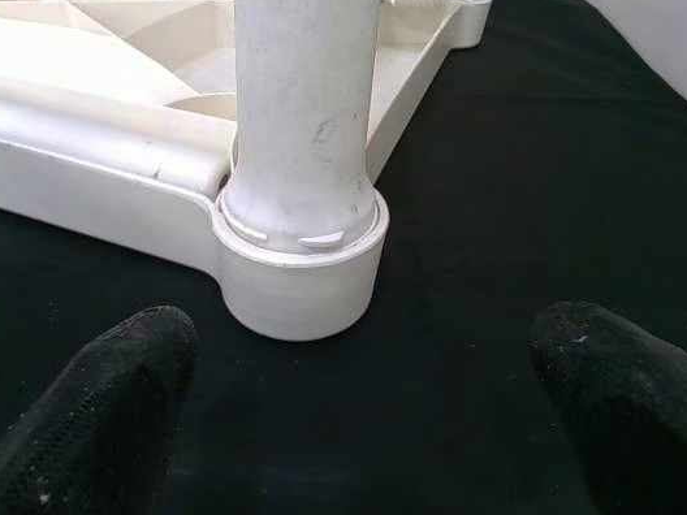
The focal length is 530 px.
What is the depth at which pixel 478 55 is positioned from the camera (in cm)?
44.8

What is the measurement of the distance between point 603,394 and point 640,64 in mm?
486

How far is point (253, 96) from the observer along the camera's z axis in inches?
5.40

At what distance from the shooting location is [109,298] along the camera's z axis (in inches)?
7.68

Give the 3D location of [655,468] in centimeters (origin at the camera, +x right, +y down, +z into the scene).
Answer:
(4.0, 2.7, 7.1)

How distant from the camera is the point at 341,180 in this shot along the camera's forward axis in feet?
0.51

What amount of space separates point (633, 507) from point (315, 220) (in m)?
0.10

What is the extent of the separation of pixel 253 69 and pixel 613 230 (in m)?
0.21

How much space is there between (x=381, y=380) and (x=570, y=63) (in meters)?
0.39

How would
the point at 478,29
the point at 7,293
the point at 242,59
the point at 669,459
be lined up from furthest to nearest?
the point at 478,29
the point at 7,293
the point at 242,59
the point at 669,459

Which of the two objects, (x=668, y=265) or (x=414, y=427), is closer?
(x=414, y=427)

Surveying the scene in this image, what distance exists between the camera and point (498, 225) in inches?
10.44

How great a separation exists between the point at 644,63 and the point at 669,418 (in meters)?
0.50

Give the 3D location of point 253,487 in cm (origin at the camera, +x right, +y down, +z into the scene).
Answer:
(-2.6, 6.6, 15.6)

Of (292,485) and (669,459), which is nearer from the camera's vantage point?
(669,459)

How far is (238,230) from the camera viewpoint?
6.37 inches

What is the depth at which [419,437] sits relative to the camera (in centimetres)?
17.2

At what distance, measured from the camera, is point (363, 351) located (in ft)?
0.64

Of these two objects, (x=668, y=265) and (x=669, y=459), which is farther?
(x=668, y=265)

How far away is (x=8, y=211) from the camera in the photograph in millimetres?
221

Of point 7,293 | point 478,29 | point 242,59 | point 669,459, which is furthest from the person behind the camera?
point 478,29

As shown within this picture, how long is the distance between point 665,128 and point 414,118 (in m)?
0.18

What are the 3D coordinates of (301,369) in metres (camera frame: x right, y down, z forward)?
(-0.015, 0.039, 0.185)
